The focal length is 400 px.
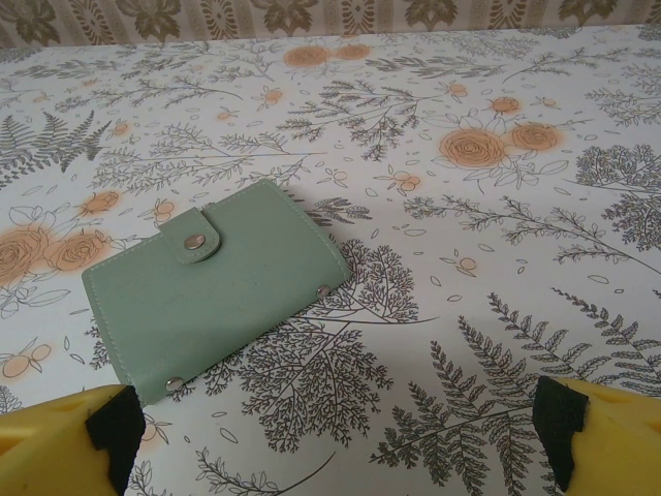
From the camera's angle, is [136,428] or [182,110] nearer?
[136,428]

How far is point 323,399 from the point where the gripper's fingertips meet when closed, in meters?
0.073

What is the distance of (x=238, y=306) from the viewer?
17.5 cm

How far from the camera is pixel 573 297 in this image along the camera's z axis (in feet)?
0.597

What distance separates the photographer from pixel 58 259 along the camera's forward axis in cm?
22.2

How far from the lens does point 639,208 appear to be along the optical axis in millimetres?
213

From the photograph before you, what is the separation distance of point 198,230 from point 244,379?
7.4cm

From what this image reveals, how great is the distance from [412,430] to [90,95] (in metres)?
0.363

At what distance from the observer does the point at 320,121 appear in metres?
0.287

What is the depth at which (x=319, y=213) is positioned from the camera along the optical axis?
22.9cm

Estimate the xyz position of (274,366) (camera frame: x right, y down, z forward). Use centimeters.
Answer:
(-2.5, 5.1, 17.3)

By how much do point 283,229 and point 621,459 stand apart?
0.509ft

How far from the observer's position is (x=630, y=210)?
212mm

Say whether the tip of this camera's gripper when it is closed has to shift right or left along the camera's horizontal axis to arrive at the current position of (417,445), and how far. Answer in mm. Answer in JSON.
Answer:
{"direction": "right", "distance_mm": 30}

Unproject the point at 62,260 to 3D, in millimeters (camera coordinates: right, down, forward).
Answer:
(-150, 7, 221)

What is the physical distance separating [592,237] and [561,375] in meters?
0.082

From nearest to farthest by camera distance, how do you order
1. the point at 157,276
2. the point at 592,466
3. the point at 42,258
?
the point at 592,466
the point at 157,276
the point at 42,258

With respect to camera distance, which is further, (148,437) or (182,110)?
(182,110)

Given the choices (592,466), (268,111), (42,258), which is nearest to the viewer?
(592,466)

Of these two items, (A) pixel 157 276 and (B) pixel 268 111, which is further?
(B) pixel 268 111

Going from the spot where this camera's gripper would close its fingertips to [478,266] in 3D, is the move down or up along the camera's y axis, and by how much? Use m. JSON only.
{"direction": "up", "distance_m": 0.027}

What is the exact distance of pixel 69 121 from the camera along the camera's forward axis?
316 mm

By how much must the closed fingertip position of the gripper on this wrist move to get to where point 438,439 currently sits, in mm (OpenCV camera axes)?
(38, 36, 56)

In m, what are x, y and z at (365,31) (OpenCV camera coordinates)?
(0.031, -0.213, 0.395)

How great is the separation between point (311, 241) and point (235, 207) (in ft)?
0.157

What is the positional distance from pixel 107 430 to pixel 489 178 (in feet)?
0.726

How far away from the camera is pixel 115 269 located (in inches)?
7.59
